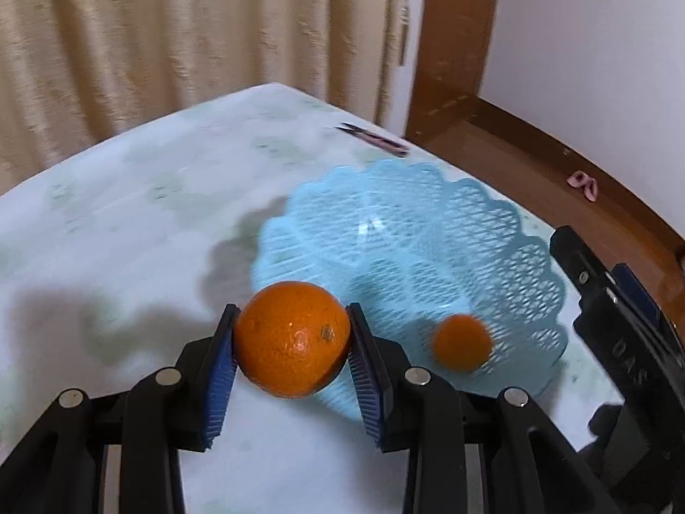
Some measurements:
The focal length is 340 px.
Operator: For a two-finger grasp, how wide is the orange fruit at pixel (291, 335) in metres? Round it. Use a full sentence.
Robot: Edge to edge, the orange fruit at pixel (291, 335) spans 0.04 m.
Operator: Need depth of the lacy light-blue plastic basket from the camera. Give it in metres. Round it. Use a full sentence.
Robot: The distance from the camera to the lacy light-blue plastic basket is 0.27 m.
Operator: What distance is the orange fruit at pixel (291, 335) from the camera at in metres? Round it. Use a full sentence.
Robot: The picture puts the orange fruit at pixel (291, 335) at a depth of 0.09 m.
